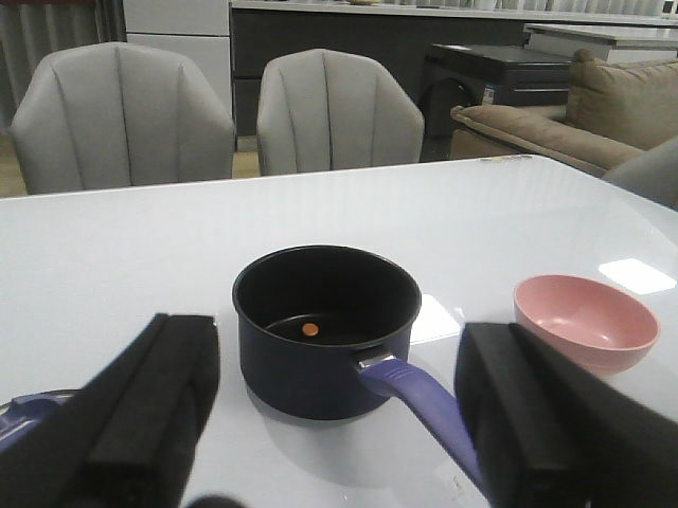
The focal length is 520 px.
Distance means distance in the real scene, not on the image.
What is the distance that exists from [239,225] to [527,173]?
618 mm

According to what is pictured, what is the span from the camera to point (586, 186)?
1.015m

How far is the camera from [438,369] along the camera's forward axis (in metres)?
0.505

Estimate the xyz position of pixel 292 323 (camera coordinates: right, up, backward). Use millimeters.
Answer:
(-50, -99, -553)

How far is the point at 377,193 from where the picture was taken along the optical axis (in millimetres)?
924

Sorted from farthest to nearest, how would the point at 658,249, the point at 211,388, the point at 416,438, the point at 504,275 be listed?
the point at 658,249, the point at 504,275, the point at 416,438, the point at 211,388

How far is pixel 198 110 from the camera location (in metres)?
1.262

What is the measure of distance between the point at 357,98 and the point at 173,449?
1.409 meters

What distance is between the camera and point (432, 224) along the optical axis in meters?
0.814

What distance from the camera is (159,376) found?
89mm

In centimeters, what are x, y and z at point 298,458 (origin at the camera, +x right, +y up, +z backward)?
(-3.3, -17.8, -40.8)

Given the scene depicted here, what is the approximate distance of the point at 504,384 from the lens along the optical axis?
90mm

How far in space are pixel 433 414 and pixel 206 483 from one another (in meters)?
0.182

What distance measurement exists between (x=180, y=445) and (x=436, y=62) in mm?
2374

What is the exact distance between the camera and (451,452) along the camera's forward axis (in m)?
0.311

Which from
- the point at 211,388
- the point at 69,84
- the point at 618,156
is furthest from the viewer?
the point at 618,156

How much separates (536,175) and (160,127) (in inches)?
34.73

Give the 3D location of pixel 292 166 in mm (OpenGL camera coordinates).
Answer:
(-124, 170, -1373)

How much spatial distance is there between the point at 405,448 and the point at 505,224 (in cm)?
49.5

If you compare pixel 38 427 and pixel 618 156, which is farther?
pixel 618 156

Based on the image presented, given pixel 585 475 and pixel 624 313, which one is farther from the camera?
pixel 624 313

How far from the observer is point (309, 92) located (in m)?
1.395
